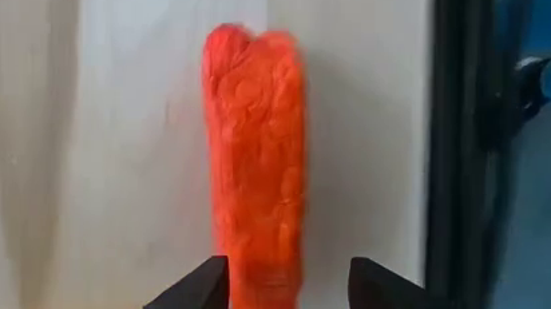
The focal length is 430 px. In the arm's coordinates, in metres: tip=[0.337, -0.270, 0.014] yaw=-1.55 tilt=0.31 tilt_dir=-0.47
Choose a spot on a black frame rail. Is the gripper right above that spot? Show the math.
Black frame rail: at (455, 159)
Going straight down, the gripper lands at: (289, 270)
Offset right in the picture ≈ 0.056 m
Offset up in the picture ≈ 0.030 m
Picture right, in the arm's axes = (cos(yaw), sin(yaw)) = (cos(-1.55), sin(-1.55)) = (0.021, -1.000)
Picture up, in the arm's axes = (-sin(yaw), cos(yaw)) = (1.000, 0.021)
Move = offset right × picture right + offset up × picture up = 0.056 × (0.021, -1.000) + 0.030 × (1.000, 0.021) = (0.031, -0.055) m
Goal = tip + move = (0.337, -0.270) + (0.031, -0.055) = (0.368, -0.325) m
Length of the move = √(0.031² + (-0.055)²) = 0.063 m
Lined up (within 0.02 m)? 0.063 ≥ 0.02, so no
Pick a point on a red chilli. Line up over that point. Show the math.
Red chilli: at (257, 213)
Going straight down, the gripper lands at: (289, 270)
Offset right in the picture ≈ -0.010 m
Offset up in the picture ≈ 0.016 m
Picture right, in the arm's axes = (cos(yaw), sin(yaw)) = (cos(-1.55), sin(-1.55)) = (0.021, -1.000)
Picture up, in the arm's axes = (-sin(yaw), cos(yaw)) = (1.000, 0.021)
Move = offset right × picture right + offset up × picture up = -0.010 × (0.021, -1.000) + 0.016 × (1.000, 0.021) = (0.016, 0.010) m
Goal = tip + move = (0.337, -0.270) + (0.016, 0.010) = (0.353, -0.260) m
Length of the move = √(0.016² + 0.010²) = 0.019 m
Lined up before the move (within 0.02 m)? 0.019 < 0.02, so yes
